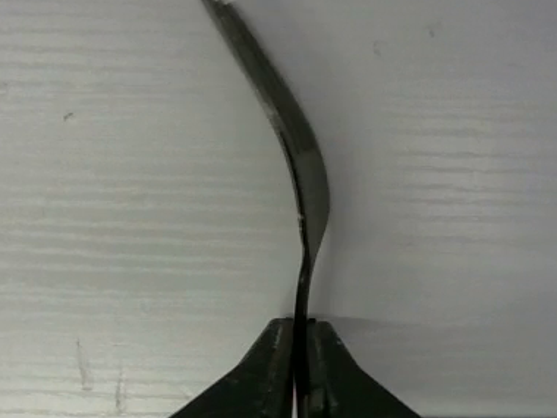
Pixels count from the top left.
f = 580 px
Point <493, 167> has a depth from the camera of 141 mm.
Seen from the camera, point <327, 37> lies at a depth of 141 mm.
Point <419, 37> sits 139 mm from the camera.
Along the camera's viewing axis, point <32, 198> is 154 mm out.
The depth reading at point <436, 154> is 142 mm.
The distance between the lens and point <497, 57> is 138 mm.
